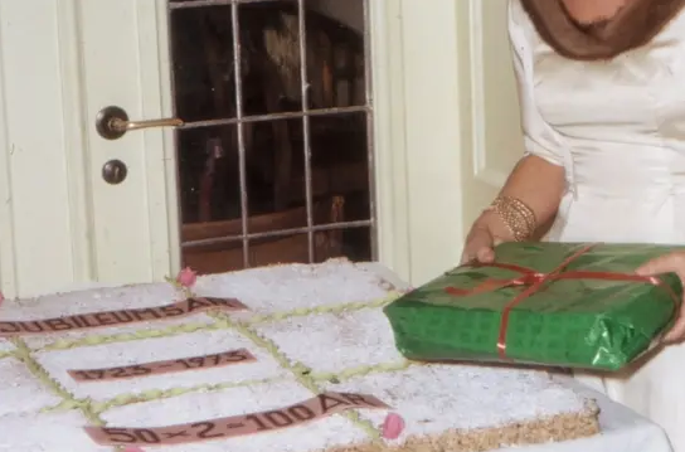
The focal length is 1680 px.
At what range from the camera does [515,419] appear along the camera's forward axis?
2.28 meters

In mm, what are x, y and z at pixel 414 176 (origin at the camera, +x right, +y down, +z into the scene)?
(178, -121, 4131)

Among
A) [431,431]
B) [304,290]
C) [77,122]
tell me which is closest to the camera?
[431,431]

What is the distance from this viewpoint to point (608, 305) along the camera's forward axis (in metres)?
2.33

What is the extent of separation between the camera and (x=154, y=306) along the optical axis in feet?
9.30

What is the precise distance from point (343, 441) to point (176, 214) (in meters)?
1.86

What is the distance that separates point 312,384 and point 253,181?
5.46ft

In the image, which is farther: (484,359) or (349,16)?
(349,16)

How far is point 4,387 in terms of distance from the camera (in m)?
2.47

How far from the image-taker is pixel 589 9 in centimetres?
294

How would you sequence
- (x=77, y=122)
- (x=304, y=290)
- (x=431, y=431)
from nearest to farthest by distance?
(x=431, y=431)
(x=304, y=290)
(x=77, y=122)

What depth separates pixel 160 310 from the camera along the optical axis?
2806 mm

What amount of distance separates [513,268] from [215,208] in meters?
1.61

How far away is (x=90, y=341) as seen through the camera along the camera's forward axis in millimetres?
2662

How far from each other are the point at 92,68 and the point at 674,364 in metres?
1.62

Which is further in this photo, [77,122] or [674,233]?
[77,122]

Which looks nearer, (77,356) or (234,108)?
(77,356)

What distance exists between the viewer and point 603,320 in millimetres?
2291

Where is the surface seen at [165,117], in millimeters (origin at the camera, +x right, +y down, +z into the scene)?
(-410, -252, 3936)

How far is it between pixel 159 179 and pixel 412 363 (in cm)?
157

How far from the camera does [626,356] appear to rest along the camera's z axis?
230 cm

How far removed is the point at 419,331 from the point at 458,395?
4.5 inches

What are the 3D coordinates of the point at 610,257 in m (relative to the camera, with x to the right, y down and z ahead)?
(0.41, 0.05, 2.55)
